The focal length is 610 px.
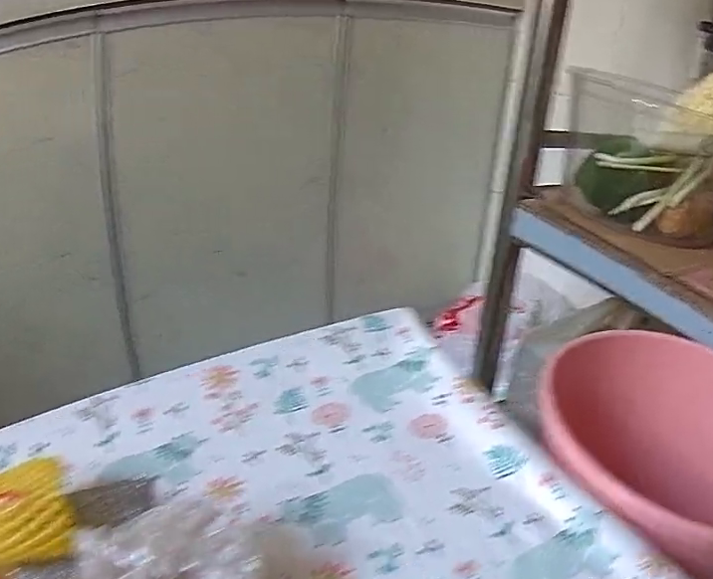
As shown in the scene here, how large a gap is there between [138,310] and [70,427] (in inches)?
26.97

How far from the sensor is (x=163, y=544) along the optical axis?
0.229m

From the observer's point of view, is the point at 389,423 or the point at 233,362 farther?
the point at 233,362

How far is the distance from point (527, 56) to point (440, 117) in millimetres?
536

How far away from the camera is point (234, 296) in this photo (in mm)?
1097

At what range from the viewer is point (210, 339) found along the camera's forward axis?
110.6 cm

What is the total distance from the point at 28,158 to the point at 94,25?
0.208 m

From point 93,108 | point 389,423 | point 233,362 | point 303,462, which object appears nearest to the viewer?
point 303,462

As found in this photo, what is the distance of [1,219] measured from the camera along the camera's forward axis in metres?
0.812

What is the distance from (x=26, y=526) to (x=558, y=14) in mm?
642

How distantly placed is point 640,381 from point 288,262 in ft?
2.501

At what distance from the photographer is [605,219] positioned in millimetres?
605

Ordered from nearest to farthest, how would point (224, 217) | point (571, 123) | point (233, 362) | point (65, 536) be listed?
point (65, 536)
point (233, 362)
point (571, 123)
point (224, 217)

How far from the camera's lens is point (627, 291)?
56.6 cm

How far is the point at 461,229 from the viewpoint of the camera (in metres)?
1.310

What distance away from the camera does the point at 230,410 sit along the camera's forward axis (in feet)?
1.221

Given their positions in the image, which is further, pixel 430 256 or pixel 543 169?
pixel 430 256

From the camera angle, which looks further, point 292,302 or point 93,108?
point 292,302

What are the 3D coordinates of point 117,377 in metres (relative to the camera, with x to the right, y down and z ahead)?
(-0.426, 0.133, 1.026)

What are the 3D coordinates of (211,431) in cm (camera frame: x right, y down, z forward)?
(-8.8, 8.1, 35.5)

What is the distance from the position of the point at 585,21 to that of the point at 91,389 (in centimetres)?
108.1

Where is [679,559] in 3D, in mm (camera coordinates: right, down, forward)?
(181, 146, 286)

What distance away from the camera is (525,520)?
0.298 metres
